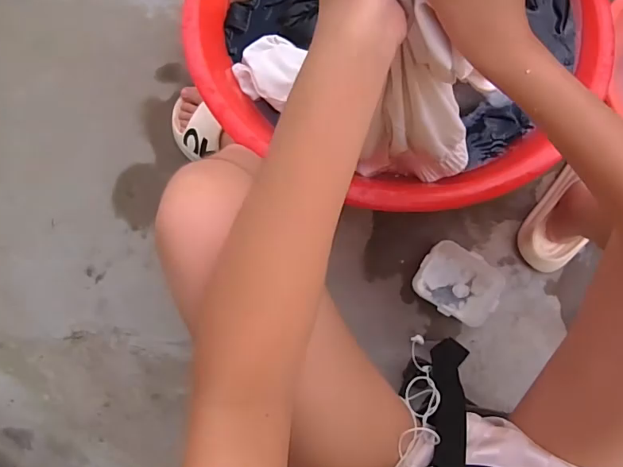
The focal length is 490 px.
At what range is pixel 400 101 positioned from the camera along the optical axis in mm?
395

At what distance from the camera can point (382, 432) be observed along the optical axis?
15.70 inches

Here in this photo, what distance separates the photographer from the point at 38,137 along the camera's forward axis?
86.2 cm

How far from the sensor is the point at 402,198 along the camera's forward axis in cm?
56.1

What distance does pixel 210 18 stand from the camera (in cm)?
62.5

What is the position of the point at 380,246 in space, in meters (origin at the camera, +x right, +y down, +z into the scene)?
(0.105, 0.020, 0.742)

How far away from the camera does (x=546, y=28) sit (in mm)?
584

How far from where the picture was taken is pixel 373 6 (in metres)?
0.22

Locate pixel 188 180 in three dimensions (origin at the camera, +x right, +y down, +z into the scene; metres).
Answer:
(-0.081, -0.035, 0.314)

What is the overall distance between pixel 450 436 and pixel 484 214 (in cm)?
40.3

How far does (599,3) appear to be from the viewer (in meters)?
0.55

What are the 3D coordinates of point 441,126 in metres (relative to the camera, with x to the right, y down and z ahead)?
(0.126, -0.108, 0.465)

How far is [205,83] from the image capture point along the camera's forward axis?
599 mm
